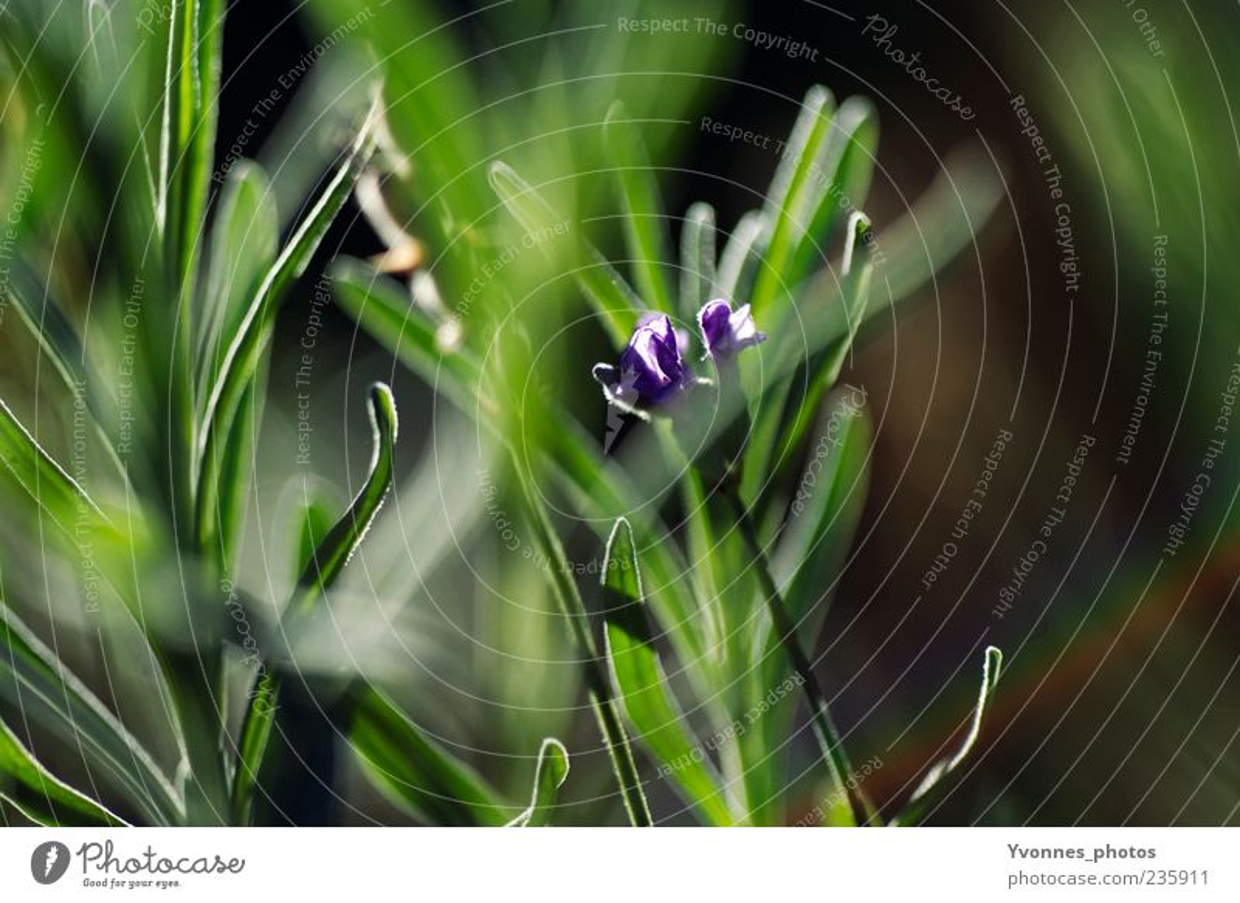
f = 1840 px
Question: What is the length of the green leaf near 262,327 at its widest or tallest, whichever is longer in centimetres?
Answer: 4.2 centimeters or so.

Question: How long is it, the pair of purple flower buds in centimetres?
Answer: 1.5 centimeters or so.

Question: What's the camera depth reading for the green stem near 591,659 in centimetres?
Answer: Around 16.8 centimeters.

